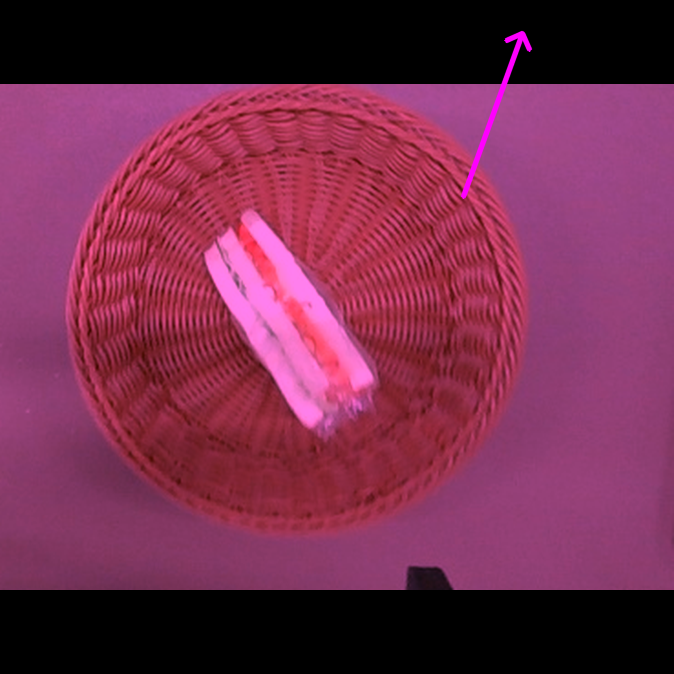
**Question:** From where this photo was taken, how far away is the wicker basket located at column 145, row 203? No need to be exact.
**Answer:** Its depth is about 450 millimeters.

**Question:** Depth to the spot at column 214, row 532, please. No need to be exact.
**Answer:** Its depth is about 536 millimeters.

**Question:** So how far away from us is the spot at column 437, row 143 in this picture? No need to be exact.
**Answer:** It's 439 millimeters away.

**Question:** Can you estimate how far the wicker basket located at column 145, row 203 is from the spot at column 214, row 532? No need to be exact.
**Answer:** 254 millimeters

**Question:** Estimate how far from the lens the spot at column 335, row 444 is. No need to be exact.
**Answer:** Somewhere near 515 millimeters.

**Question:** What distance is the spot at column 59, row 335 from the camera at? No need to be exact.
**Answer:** The depth is 496 millimeters.

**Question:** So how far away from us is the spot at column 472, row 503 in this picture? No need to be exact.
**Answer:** Depth: 549 millimeters.

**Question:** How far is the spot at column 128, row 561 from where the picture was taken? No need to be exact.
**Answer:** Around 534 millimeters.

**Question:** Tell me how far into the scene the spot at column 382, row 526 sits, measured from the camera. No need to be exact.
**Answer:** The spot at column 382, row 526 sits about 547 millimeters away.

